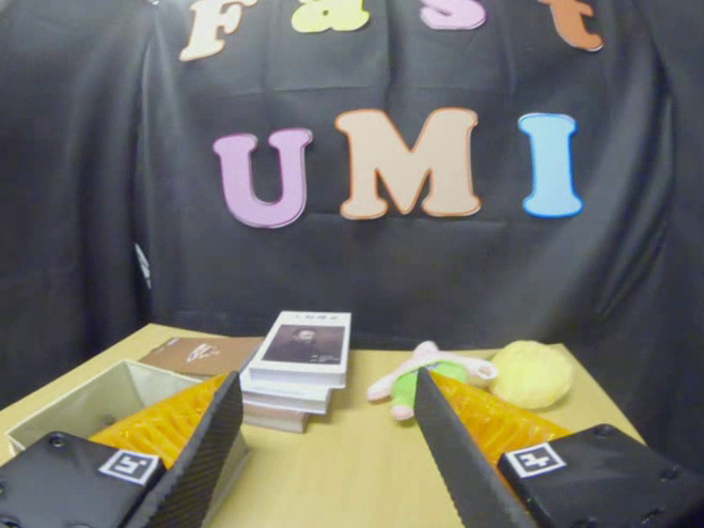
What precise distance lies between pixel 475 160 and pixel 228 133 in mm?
705

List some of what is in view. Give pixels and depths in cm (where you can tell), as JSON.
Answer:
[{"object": "soft toy", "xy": [406, 391], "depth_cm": 55.2}, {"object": "wooden table", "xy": [346, 508]}, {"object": "yellow plush ball", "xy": [531, 374], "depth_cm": 53.1}, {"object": "open-topped pale box", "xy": [95, 401], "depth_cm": 36.0}]

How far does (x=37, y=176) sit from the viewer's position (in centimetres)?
60.3

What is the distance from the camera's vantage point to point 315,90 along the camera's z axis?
2.755ft

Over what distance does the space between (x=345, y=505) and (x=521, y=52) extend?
3.843ft

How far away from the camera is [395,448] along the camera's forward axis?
1.592ft

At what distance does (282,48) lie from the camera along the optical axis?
2.685 feet

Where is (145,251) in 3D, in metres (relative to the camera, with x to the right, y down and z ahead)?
(-0.687, -0.038, 1.028)

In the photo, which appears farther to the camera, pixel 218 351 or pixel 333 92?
pixel 333 92

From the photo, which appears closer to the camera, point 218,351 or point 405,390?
point 405,390

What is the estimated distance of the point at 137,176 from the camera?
0.970 meters

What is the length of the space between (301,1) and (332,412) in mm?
1229

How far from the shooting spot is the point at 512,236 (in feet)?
2.775

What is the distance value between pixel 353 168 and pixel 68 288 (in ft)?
2.866

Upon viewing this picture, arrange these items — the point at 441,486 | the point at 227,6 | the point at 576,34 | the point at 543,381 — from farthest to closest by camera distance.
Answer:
the point at 227,6
the point at 576,34
the point at 543,381
the point at 441,486

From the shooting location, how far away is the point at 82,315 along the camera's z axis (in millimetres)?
771

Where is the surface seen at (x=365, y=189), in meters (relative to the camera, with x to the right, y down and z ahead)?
(0.037, -0.221, 0.892)

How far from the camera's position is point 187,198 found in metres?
0.998
